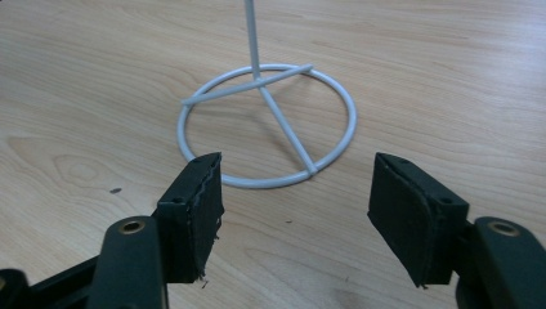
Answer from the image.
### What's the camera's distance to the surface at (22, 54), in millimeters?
Looks like 323mm.

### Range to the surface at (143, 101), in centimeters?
24.5cm, roughly.

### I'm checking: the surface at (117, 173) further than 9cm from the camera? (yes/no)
yes

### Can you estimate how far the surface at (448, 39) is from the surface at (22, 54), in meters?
I'd say 0.468m.

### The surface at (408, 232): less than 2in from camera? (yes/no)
no

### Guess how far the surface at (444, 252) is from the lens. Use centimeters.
The surface at (444, 252) sits about 7.1cm away.

